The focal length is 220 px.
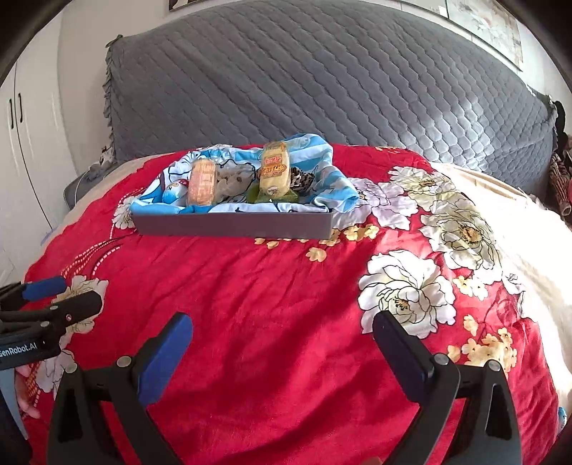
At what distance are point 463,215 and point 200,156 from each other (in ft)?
1.659

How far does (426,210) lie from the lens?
0.285 metres

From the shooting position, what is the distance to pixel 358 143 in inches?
22.83

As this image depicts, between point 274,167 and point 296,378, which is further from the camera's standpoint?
point 274,167

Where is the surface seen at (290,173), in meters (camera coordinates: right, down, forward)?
(0.009, -0.102, 0.279)

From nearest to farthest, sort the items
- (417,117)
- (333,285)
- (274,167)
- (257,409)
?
(257,409) → (333,285) → (274,167) → (417,117)

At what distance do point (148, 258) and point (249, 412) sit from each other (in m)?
0.233

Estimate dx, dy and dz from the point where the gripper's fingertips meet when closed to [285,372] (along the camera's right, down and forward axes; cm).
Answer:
(0.0, 5.2, 1.3)

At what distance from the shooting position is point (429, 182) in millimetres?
333

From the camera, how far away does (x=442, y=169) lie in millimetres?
453

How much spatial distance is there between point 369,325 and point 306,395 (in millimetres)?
79

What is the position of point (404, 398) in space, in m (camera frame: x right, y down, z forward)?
(0.085, 0.104, 0.111)

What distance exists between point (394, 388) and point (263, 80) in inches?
28.40

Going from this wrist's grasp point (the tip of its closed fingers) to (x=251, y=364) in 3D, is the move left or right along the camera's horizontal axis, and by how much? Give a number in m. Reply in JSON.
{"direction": "left", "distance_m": 0.026}

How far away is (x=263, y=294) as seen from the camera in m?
0.204

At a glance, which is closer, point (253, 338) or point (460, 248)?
point (253, 338)

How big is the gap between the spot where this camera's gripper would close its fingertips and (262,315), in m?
0.065

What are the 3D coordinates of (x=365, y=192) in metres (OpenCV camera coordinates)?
(0.130, -0.092, 0.324)

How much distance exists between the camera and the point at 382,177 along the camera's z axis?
358 mm

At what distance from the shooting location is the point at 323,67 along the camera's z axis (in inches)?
18.22

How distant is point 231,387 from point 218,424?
32mm

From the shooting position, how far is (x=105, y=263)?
25.0 centimetres

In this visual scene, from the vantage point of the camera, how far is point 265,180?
26.6 centimetres

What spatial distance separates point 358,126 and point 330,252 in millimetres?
516

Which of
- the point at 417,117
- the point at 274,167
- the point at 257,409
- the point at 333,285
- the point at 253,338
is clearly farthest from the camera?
the point at 417,117

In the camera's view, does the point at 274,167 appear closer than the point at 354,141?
Yes

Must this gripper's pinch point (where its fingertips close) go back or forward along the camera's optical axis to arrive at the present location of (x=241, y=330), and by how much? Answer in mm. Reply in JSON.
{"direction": "forward", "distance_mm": 47}
